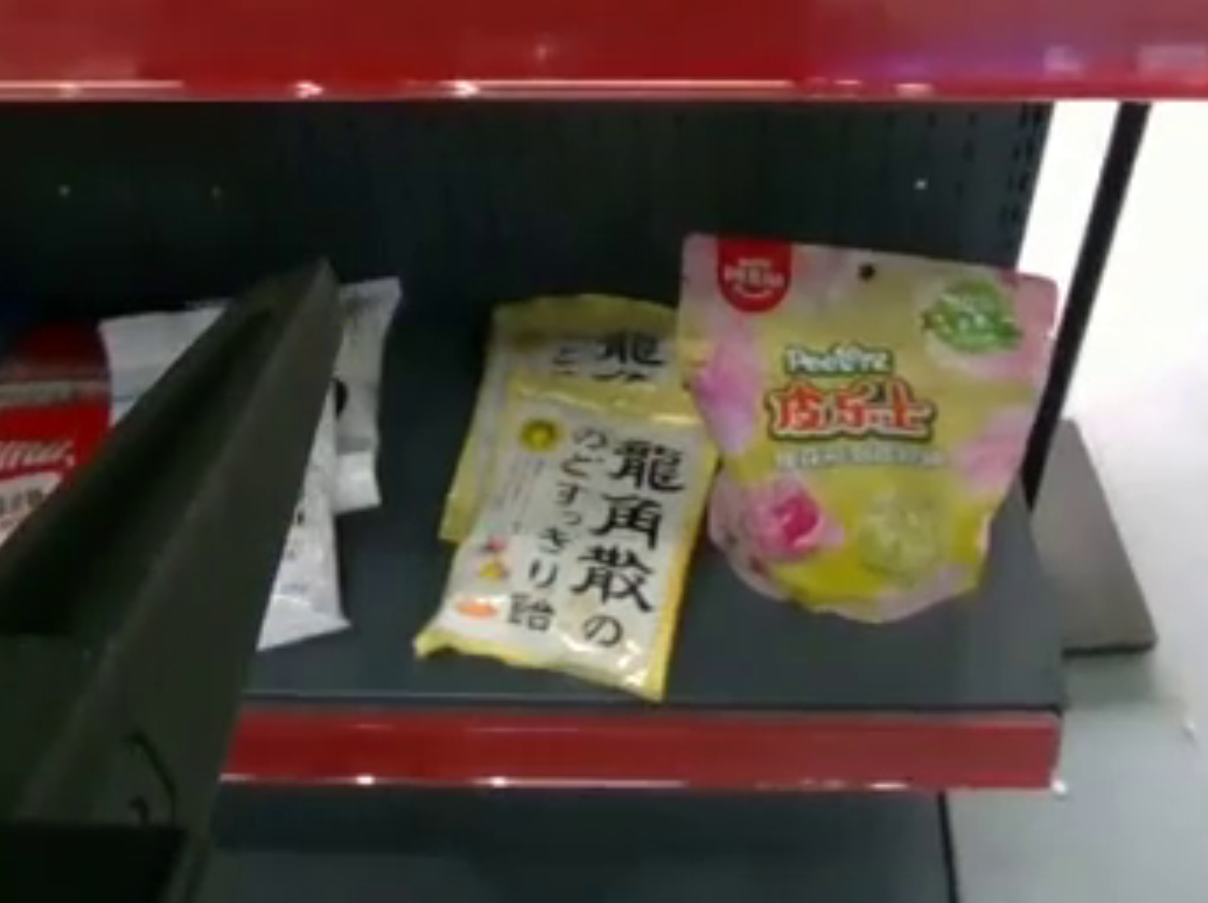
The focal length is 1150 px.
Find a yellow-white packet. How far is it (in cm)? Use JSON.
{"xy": [579, 498], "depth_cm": 64.1}
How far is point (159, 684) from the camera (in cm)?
8.3
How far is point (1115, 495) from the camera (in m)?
1.250
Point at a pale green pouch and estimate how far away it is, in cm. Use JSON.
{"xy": [866, 428], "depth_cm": 54.7}
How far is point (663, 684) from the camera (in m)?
0.585
